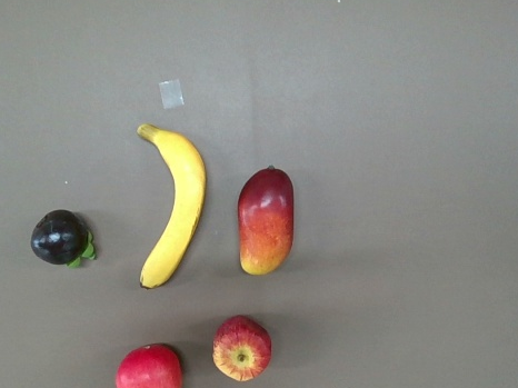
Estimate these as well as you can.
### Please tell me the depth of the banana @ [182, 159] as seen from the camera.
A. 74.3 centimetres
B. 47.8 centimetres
B.

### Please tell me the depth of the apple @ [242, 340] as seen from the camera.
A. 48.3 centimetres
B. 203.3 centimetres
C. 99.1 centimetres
A.

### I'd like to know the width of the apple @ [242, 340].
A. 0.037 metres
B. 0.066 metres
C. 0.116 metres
B.

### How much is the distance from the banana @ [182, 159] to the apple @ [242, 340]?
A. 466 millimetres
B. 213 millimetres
B.

